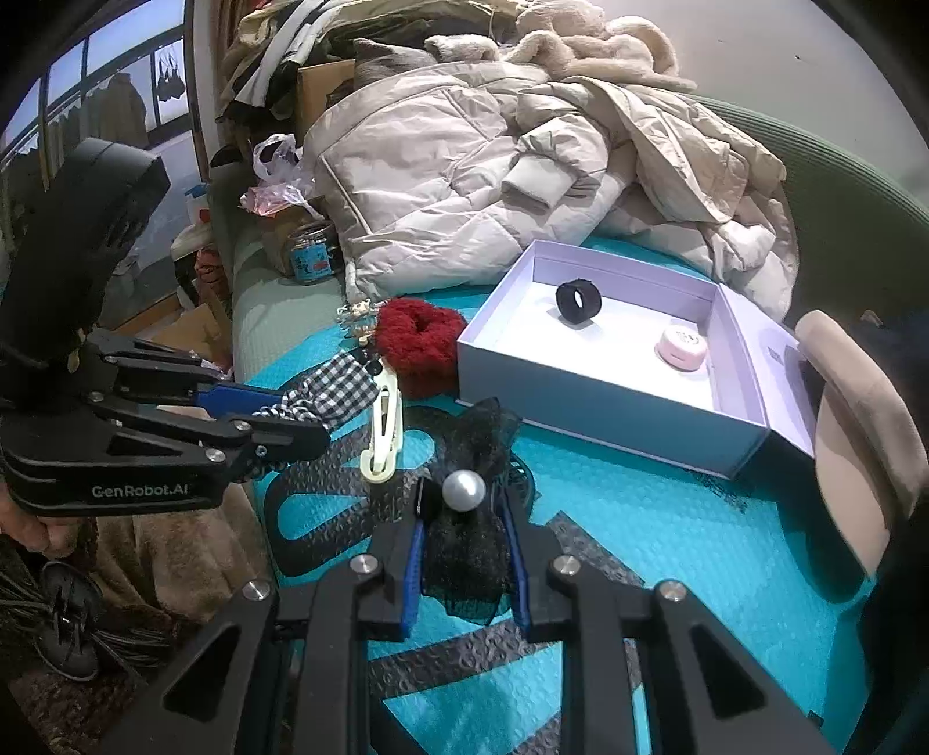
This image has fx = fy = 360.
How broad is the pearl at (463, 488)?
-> 11mm
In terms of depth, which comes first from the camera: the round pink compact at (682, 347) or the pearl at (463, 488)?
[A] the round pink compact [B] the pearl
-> [B] the pearl
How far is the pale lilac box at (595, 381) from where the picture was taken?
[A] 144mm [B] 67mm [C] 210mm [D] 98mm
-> [C] 210mm
